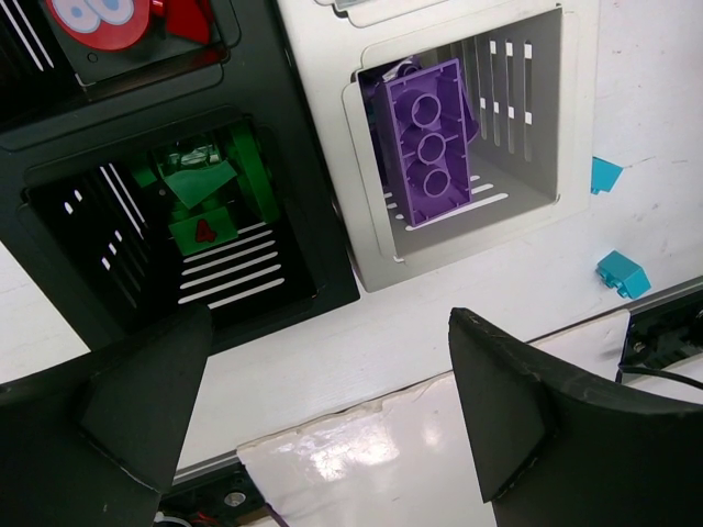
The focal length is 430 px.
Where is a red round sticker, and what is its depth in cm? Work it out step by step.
Pixel: (103, 24)
Edges: (59, 25), (147, 25)
Apparent size = 147 - 59 = 88 px
True size ≈ 3.3 cm
Distance from the camera = focal length × true size / apparent size = 430 × 3.3 / 88 = 16.1 cm
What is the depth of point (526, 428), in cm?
8.6
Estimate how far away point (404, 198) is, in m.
0.188
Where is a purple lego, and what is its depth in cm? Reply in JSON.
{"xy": [425, 125], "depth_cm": 17.3}
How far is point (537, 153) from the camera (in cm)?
18.3
